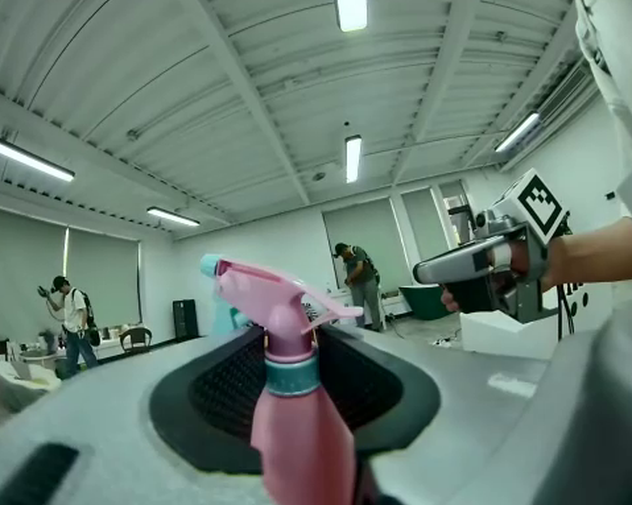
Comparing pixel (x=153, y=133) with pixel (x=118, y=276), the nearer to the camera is pixel (x=153, y=133).
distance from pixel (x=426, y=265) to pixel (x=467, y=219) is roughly 18.2 ft
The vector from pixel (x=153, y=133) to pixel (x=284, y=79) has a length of 5.0 ft.
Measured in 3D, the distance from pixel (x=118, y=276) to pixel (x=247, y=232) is 10.4 ft.
